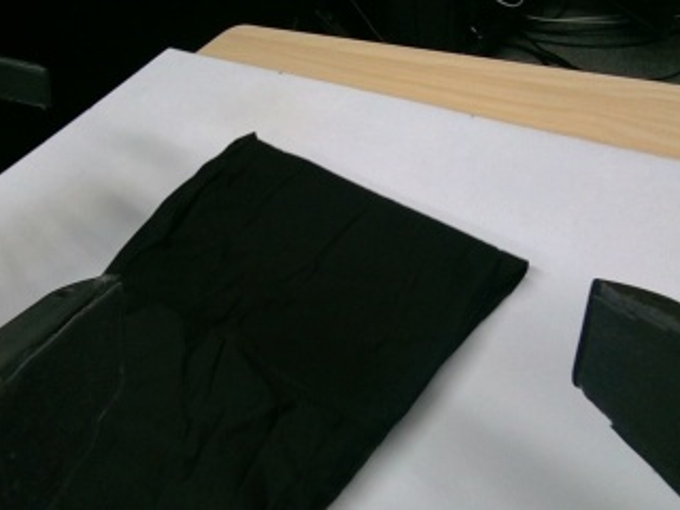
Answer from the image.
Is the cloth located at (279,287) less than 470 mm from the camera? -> Yep
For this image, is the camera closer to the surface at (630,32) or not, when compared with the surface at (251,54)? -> Nope
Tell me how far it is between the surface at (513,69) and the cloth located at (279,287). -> About 276 mm
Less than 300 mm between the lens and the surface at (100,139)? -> Nope
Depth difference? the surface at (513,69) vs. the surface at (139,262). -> About 81 mm
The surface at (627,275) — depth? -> About 228 mm
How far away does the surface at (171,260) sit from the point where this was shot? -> About 300 mm
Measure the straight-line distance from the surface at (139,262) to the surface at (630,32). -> About 1637 mm
